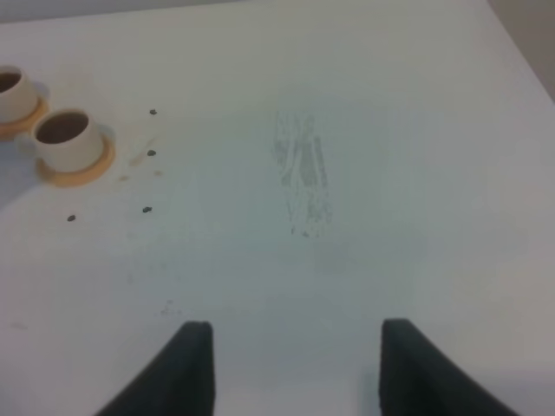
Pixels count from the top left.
Depth estimate for the spot at pixel 368,166, please. I need it in cm. Answer in JSON.
Answer: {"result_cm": 49.7}
I want the depth gap: how far behind the spot at pixel 356,315 is the spot at pixel 282,200 in cm? Answer in JSON.
Answer: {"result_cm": 7.4}
Of the spot at pixel 488,308 and the spot at pixel 323,140, which sits deeper in the scene? Answer in JSON.
Answer: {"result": "spot at pixel 323,140"}
Which lies at a shorter distance from the camera: the spot at pixel 88,43 or the spot at pixel 326,338? Answer in JSON.
Answer: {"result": "spot at pixel 326,338"}
If you stretched a string from the spot at pixel 488,308 straight to the spot at pixel 88,43, how long would it be in cm? Answer in JSON.
Answer: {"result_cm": 53.2}
